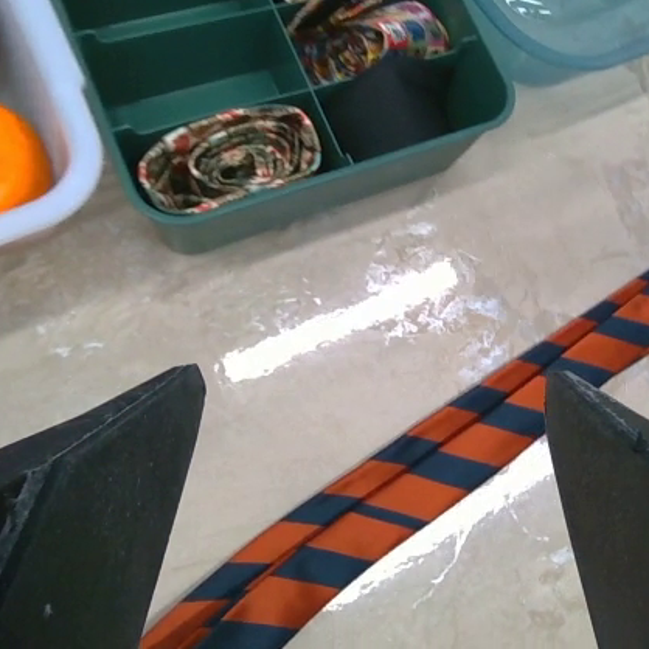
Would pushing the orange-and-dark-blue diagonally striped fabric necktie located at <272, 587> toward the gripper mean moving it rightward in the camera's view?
Yes.
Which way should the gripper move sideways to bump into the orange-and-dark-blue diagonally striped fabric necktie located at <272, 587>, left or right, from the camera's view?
Left.
